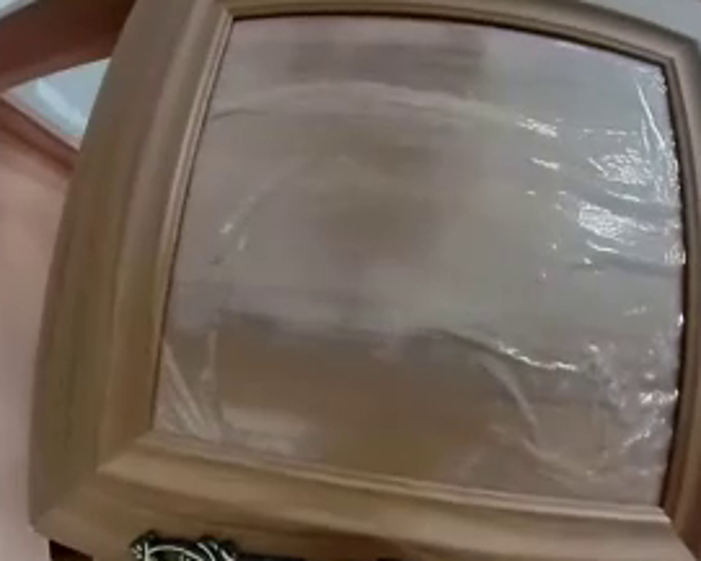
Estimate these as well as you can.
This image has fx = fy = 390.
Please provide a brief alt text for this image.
Close-up of a framed, film-covered panel
How far is the spot at pixel <353, 246> from me, looking through this camera (metres)? A rough figure will do.
0.12 m
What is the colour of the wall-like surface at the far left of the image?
Pale pink
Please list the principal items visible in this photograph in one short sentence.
The photograph shows a wooden frame, a panel covered in shiny clear film, and part of a dark ornate fitting.
